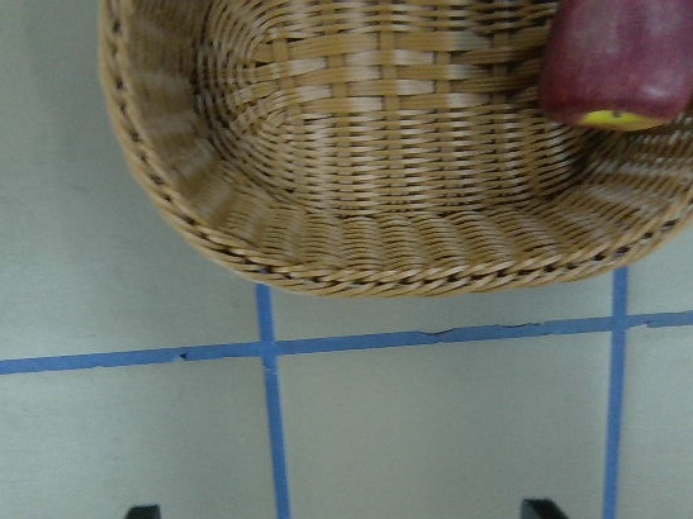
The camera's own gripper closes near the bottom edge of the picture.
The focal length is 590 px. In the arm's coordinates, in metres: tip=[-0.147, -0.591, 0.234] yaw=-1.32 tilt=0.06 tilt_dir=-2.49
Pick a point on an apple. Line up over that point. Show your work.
Apple: at (618, 63)
Going straight down, the gripper lands at: (303, 331)
Gap right in the picture ~ 0.155 m
Gap up in the picture ~ 0.147 m
Picture right, in the arm's axes = (cos(yaw), sin(yaw)) = (cos(-1.32), sin(-1.32)) = (0.248, -0.969)
Picture up, in the arm's axes = (-sin(yaw), cos(yaw)) = (0.969, 0.248)
Move = gap right * picture right + gap up * picture up = 0.155 * (0.248, -0.969) + 0.147 * (0.969, 0.248) = (0.181, -0.114) m
Target = tip + move = (-0.147, -0.591) + (0.181, -0.114) = (0.034, -0.705) m
Length of the move = sqrt(0.181**2 + (-0.114)**2) = 0.214 m
Lined up to begin with (within 0.02 m)? 0.214 >= 0.02, so no
